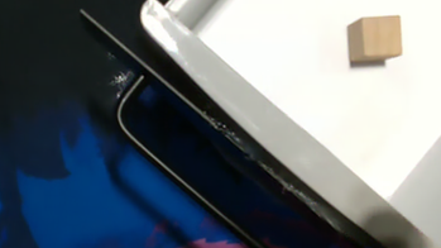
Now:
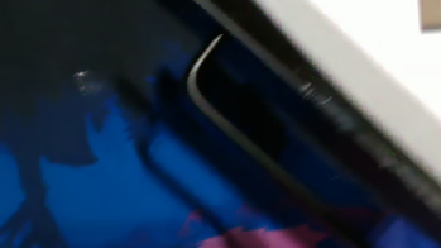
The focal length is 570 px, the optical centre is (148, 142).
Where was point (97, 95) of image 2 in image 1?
[70, 115]
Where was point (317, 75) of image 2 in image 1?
[219, 113]
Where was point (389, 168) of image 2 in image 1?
[292, 192]
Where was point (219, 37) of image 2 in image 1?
[142, 77]
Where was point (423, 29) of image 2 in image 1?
[352, 66]
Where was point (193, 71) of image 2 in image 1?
[121, 105]
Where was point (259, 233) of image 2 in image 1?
[221, 245]
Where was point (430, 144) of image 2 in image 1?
[317, 174]
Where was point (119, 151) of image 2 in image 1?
[89, 167]
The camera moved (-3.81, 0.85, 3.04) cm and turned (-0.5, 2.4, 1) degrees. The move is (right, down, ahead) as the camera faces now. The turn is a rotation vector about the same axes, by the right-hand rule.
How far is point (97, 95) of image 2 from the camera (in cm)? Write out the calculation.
Match in image 1: (70, 115)
Lens distortion: small
With the camera's turn undone = (70, 115) rotated by (0.5, -2.4, -1) degrees = (45, 111)
Disparity in x = 45 - 97 = -52 px
Pixels from centre = 45 - 148 = -103 px
Depth = (focal length * move right - pixels from centre * move ahead) / disparity = (570 * (-3.81) - (-103) * 3.04) / (-52) = (-2171.7 - (-313.12)) / (-52) = -1858.58 / (-52) = 35.7 cm
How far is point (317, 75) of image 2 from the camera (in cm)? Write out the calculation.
Match in image 1: (219, 113)
Lens distortion: small
With the camera's turn undone = (219, 113) rotated by (0.5, -2.4, -1) degrees = (194, 107)
Disparity in x = 194 - 317 = -123 px
Pixels from centre = 194 - 148 = 46 px
Depth = (focal length * move right - pixels from centre * move ahead) / disparity = (570 * (-3.81) - 46 * 3.04) / (-123) = (-2171.7 - 139.84) / (-123) = -2311.54 / (-123) = 18.8 cm
